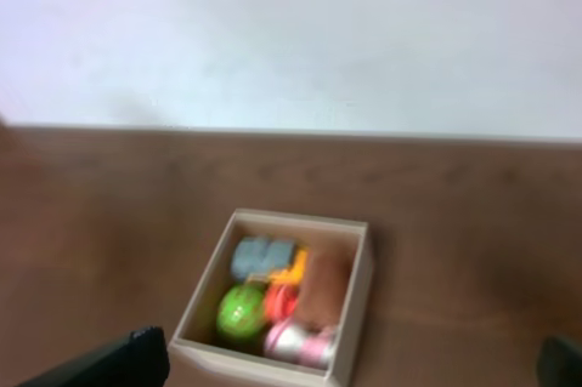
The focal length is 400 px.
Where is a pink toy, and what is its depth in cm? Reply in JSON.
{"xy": [294, 346], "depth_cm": 47.6}
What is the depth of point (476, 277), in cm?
54.5
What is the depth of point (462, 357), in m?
0.48
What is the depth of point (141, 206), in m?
0.73
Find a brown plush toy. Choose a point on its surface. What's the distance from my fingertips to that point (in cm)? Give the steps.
Where the fingertips would meet: pixel (347, 361), depth ≈ 9.5 cm
Brown plush toy: pixel (329, 262), depth ≈ 48.8 cm
Forward = object depth - fingertip depth = 48.8 - 9.5 = 39.3 cm
Right of the fingertips ≈ -2.3 cm
Down from the fingertips ≈ 2.2 cm
Straight-line distance = √(forward² + right² + down²) = √(39.3² + (-2.3)² + 2.2²) = 39.4 cm
